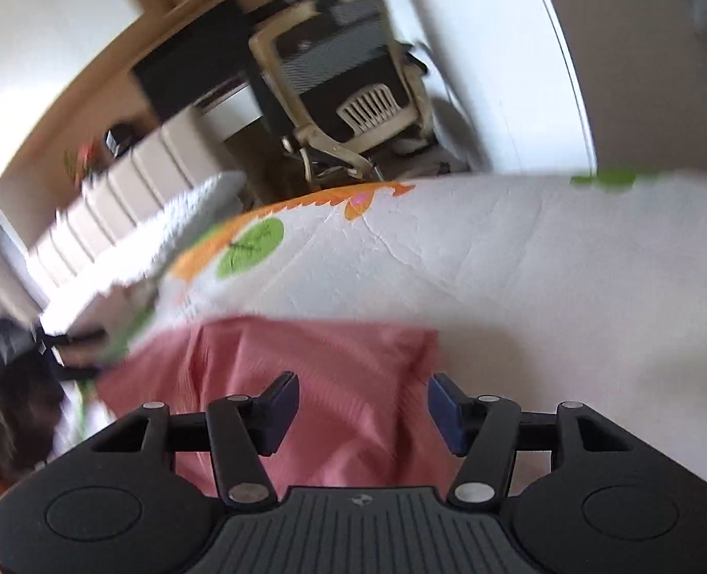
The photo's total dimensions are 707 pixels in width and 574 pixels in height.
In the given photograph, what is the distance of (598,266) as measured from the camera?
0.220m

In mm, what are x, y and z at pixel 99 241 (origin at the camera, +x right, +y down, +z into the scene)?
(-1292, -235, 1625)

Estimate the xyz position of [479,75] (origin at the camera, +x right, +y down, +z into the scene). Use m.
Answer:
(0.325, -0.556, 0.852)

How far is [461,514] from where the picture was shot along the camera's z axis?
0.167ft

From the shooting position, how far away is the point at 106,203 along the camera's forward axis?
1.528 meters

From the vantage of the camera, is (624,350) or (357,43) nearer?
(624,350)

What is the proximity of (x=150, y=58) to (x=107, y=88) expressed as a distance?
331 millimetres

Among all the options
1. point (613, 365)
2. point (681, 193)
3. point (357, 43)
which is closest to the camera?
point (613, 365)

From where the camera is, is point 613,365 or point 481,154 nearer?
point 613,365

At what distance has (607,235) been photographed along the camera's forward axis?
0.230m

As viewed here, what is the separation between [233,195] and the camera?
1325 millimetres

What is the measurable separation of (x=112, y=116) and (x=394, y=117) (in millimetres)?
1669

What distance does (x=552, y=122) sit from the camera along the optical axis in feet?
2.038

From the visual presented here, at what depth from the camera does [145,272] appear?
2.811ft

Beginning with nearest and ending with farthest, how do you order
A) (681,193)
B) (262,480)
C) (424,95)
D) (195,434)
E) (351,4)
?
(262,480) → (195,434) → (681,193) → (351,4) → (424,95)

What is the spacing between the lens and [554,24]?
16.45 inches

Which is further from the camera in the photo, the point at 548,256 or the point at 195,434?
the point at 548,256

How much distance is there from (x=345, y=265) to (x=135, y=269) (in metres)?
0.842

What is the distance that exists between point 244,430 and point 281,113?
1.042m

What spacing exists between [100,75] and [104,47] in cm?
32.3

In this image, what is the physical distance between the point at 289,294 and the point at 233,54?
173.2 cm

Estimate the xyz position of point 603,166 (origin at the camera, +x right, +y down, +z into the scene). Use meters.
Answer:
(0.437, -0.214, 0.543)

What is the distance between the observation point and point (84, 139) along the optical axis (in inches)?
67.63
